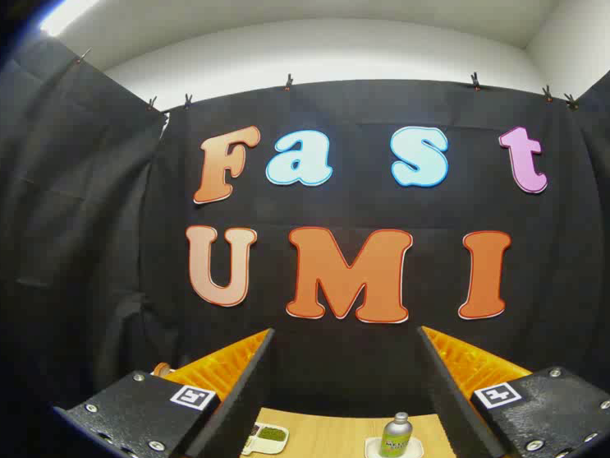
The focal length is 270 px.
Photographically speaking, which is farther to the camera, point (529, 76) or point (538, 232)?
point (529, 76)

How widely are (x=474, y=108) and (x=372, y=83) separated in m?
0.36

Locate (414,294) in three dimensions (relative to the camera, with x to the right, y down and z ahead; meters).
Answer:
(0.285, 0.205, 0.656)

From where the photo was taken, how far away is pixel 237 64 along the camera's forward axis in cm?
106.5

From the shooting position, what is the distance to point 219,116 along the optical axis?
0.94m

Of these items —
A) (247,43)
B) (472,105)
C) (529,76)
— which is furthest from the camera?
(247,43)

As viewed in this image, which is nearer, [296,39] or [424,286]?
[424,286]

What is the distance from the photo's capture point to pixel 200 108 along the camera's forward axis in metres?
0.98

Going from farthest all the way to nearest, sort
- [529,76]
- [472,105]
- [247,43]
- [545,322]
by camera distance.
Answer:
[247,43] > [529,76] > [472,105] > [545,322]

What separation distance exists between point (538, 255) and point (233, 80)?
4.704 ft

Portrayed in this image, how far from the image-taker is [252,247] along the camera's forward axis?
806 millimetres

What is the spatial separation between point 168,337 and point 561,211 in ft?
4.80

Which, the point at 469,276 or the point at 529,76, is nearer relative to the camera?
the point at 469,276

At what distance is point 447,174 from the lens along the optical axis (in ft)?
2.17

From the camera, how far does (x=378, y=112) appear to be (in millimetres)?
750

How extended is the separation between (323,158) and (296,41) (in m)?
0.86

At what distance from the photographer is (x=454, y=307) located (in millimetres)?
620

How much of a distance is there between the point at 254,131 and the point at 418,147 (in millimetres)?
547

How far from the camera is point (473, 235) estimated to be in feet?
2.04

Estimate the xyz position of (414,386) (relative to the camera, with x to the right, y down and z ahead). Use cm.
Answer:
(29.7, 54.0, 61.9)

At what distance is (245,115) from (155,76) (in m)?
1.01

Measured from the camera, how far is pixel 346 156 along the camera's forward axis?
0.75 meters

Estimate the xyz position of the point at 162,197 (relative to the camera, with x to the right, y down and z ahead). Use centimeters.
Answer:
(-56.9, -13.3, 95.2)
